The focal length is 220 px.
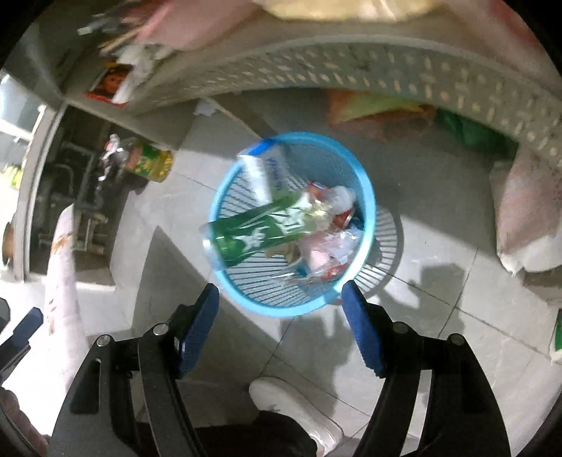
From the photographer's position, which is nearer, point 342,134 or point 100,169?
point 342,134

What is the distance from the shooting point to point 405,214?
0.37 meters

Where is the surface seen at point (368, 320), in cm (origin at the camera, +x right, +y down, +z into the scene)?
(3.7, 3.6, 7.9)

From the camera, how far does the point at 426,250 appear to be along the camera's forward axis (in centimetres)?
34.0

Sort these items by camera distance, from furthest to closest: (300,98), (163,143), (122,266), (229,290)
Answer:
(122,266)
(163,143)
(300,98)
(229,290)

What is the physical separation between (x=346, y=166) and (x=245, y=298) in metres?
0.22

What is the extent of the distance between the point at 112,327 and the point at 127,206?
0.78m

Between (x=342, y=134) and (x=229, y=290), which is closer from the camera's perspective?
(x=229, y=290)

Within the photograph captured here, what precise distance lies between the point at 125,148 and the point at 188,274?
61.9 cm

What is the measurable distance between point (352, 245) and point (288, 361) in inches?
13.50

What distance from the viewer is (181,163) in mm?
849

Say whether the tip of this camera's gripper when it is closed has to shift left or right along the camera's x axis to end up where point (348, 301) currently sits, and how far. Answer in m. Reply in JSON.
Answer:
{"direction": "right", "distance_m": 0.034}

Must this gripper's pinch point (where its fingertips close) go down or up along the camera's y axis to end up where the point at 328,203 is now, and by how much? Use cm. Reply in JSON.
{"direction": "up", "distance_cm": 7.6}

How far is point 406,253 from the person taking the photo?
0.36 m

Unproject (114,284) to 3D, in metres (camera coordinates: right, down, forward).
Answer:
(-1.138, 0.360, 1.155)

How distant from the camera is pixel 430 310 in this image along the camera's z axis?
31.4 cm

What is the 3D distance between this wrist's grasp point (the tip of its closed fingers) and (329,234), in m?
0.18

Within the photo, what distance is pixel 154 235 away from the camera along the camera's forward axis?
0.87 meters

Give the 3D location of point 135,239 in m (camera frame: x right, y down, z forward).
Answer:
(-0.780, 0.038, 0.997)

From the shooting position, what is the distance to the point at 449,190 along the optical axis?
324mm

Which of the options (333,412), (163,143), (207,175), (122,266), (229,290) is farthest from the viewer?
(122,266)

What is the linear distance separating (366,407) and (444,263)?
34.7 centimetres

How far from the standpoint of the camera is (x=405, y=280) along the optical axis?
0.35 metres

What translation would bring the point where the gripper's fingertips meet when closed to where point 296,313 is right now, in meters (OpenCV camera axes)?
(0.019, 0.052, 0.098)

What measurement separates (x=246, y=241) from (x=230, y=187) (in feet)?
0.42

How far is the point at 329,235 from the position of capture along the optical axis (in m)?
0.29
